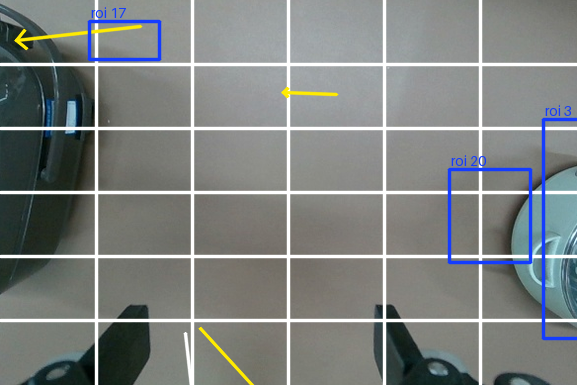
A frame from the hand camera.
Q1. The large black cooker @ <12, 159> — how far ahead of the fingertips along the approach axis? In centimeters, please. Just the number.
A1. 27.9

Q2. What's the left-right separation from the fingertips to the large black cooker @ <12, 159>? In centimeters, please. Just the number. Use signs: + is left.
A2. 30.7

